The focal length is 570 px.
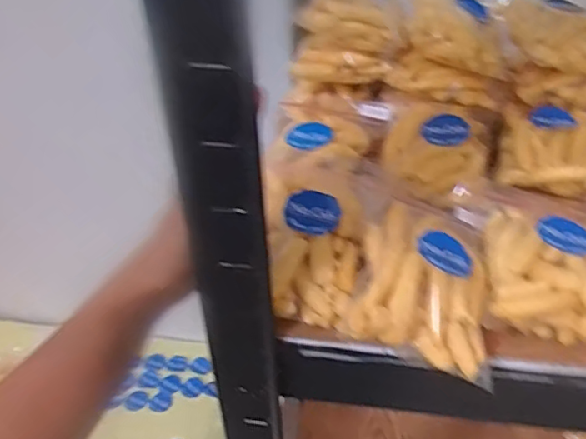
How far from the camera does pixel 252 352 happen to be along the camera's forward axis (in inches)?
10.76

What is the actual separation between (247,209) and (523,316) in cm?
12.9

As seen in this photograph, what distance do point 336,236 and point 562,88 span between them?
0.186 meters

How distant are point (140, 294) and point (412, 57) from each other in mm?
229

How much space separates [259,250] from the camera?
0.234m

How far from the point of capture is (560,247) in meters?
0.257

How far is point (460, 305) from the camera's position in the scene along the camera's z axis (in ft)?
0.820

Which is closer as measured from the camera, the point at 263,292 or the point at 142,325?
the point at 263,292

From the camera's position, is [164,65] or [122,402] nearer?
[164,65]

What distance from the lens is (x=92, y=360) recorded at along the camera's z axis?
370mm

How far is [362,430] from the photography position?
0.688 meters

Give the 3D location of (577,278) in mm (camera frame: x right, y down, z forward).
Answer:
(124, 26, 245)

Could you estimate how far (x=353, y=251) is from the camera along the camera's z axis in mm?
275

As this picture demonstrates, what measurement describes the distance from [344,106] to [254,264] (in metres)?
0.195

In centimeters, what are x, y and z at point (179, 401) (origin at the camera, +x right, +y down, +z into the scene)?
(-13.4, 21.7, 69.5)

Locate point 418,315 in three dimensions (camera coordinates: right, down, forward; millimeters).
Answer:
(54, 41, 245)

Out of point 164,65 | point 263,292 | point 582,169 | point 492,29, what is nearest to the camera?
point 164,65

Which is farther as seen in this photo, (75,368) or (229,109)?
(75,368)

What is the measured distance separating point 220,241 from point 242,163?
4.0 cm

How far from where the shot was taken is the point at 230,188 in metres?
0.216

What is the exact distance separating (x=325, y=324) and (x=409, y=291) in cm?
4.2

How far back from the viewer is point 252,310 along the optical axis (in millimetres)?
256

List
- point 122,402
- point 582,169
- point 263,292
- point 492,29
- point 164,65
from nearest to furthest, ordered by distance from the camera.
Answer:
1. point 164,65
2. point 263,292
3. point 582,169
4. point 492,29
5. point 122,402
